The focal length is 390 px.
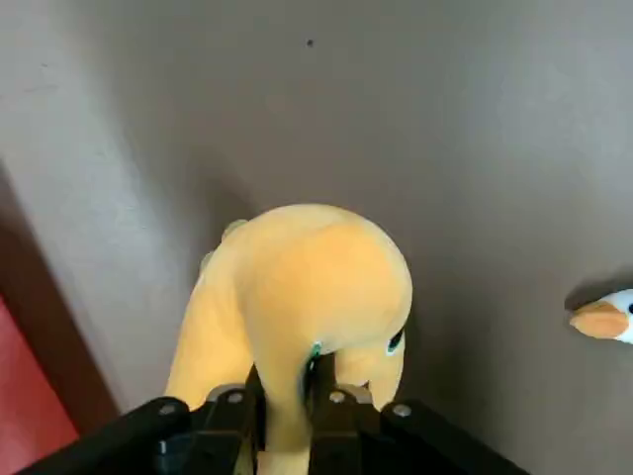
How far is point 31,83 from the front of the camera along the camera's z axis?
0.660ft

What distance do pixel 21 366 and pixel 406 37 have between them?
0.308 m

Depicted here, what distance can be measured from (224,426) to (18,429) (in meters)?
0.210

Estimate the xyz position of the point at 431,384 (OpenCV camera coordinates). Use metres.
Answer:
(0.104, 0.129, 0.349)

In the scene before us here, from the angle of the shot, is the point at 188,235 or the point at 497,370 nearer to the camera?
the point at 188,235

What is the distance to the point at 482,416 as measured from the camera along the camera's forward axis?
380 millimetres

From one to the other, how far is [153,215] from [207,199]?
0.114 feet

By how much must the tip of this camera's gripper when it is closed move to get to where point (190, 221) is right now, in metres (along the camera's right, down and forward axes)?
(-0.074, -0.065, 0.090)

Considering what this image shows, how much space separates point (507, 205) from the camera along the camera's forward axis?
0.284 meters

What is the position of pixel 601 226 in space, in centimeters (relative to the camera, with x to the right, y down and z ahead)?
(22.9, -1.4, 30.7)

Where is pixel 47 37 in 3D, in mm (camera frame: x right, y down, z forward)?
(-138, -105, 194)

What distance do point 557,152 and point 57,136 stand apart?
0.323 m

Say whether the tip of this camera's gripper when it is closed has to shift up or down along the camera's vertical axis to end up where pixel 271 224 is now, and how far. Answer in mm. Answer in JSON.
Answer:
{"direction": "up", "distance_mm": 58}

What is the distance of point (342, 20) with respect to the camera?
21.4 centimetres

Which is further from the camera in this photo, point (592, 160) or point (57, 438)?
point (592, 160)

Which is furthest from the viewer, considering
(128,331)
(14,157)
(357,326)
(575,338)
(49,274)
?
(575,338)

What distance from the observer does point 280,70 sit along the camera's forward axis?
21.9 centimetres

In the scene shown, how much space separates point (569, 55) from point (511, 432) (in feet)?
1.178

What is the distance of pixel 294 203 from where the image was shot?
254 millimetres

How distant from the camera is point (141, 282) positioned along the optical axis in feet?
0.846

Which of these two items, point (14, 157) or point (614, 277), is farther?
point (614, 277)

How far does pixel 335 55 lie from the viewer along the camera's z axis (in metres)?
0.221

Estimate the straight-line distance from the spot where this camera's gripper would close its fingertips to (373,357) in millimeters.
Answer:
31

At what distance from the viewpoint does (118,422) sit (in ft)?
0.322

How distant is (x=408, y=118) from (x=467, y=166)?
0.057m

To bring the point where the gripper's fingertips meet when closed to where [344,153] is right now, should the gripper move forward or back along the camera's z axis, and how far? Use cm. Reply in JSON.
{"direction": "forward", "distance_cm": 9.0}

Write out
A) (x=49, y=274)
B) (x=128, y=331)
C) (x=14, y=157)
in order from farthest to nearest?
(x=128, y=331) > (x=49, y=274) > (x=14, y=157)
